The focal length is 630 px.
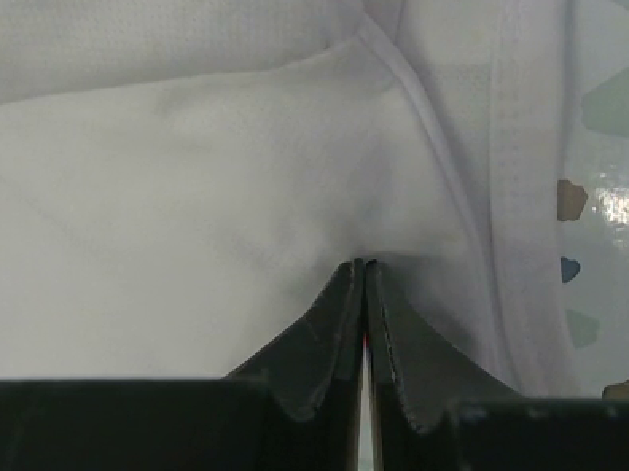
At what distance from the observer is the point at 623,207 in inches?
5.04

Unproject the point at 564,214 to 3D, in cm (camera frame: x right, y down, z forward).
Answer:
(5.5, -0.5, 13.3)

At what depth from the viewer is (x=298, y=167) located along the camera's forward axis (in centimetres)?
13.8

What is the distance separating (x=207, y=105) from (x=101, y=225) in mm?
45

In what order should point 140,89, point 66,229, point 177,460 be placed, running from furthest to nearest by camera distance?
point 66,229 > point 140,89 > point 177,460

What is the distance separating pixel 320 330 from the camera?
102mm

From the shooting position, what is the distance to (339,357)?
0.09m

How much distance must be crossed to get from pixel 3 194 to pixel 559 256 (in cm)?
13.6

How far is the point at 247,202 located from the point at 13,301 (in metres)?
0.08

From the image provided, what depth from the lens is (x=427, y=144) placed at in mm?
132

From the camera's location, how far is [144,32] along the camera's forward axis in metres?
0.12

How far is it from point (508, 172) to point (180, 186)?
2.91 inches

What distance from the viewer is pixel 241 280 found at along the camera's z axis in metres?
0.15

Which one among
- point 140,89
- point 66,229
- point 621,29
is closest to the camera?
point 621,29

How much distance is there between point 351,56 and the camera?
0.13m

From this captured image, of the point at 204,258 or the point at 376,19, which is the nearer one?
the point at 376,19

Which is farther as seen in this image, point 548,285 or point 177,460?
point 548,285

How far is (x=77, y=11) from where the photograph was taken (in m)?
0.12

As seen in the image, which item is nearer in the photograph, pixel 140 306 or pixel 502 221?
pixel 502 221

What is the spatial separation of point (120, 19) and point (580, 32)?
0.295ft

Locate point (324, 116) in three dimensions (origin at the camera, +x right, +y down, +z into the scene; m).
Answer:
(0.002, -0.025, 0.132)

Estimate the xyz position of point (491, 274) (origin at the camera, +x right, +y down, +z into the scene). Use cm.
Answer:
(4.0, 0.9, 14.1)
